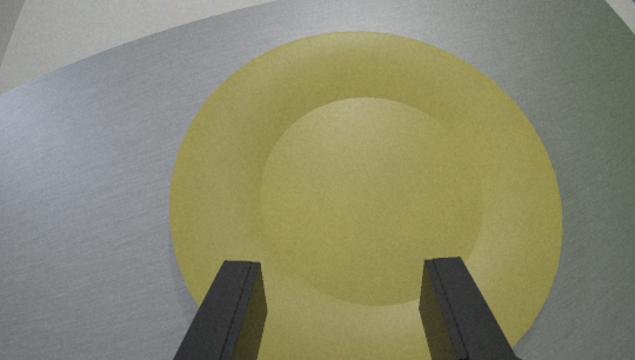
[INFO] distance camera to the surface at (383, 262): 17.0 cm
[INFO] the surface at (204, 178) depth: 17.6 cm
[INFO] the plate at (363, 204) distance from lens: 18.1 cm
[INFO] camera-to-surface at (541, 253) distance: 16.2 cm
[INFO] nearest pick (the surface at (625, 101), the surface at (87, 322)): the surface at (87, 322)
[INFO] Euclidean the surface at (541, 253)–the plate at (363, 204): 9.0 cm
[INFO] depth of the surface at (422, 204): 18.2 cm
